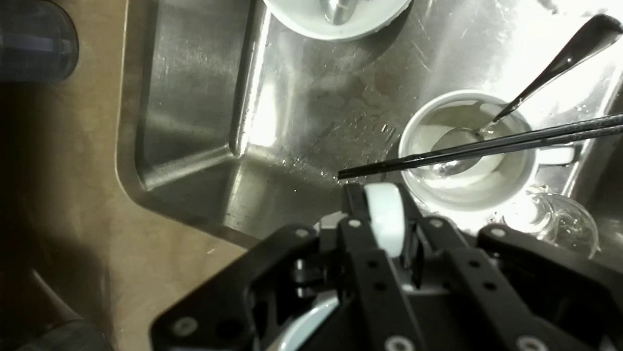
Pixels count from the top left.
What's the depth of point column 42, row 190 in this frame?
That's 0.336 meters.
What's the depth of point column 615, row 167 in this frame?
That's 0.334 meters.
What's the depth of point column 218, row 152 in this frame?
That's 0.426 meters.
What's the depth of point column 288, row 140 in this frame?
That's 0.446 meters.
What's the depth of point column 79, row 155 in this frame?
That's 0.312 meters.
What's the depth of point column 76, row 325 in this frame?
That's 0.344 meters.
